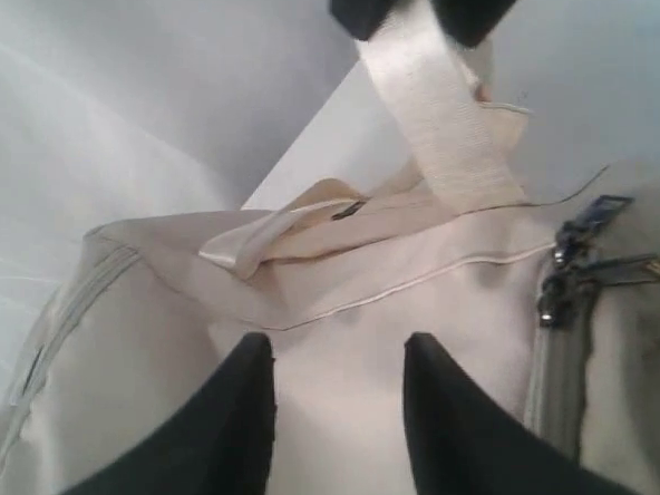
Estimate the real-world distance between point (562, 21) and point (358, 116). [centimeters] 20.1 cm
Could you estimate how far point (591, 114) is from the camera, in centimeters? 38.6 cm
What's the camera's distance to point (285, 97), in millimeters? 641 mm
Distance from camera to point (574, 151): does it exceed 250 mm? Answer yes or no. yes
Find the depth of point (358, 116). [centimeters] 55.6 cm
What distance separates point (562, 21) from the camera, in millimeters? 448 mm
